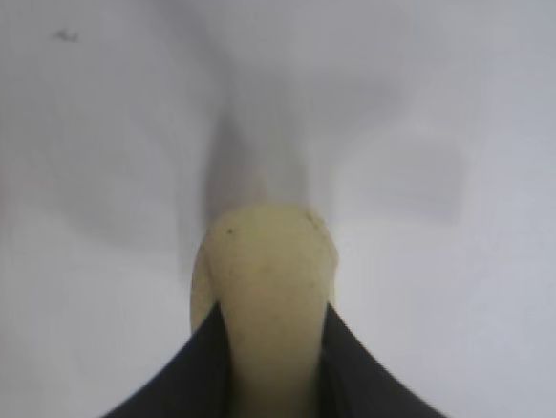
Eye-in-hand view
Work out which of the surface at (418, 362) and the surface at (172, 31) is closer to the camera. The surface at (172, 31)
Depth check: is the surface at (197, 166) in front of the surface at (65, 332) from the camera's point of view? Yes
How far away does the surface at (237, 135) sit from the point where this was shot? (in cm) About 14.6 centimeters
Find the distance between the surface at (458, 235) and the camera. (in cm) About 15.3 centimeters
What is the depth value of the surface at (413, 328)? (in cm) About 17.0 centimeters
